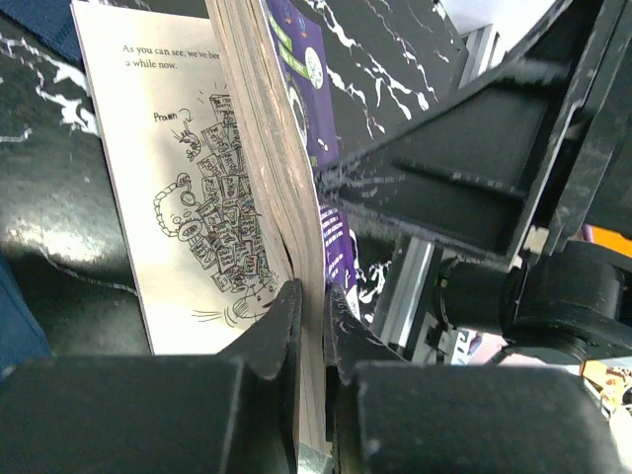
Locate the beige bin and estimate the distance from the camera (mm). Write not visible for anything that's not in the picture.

not visible

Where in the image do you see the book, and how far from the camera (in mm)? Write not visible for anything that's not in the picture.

<280, 158>, 135mm

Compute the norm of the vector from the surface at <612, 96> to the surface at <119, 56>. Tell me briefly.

Measured point to point, the surface at <612, 96> and the surface at <119, 56> are 205mm apart.

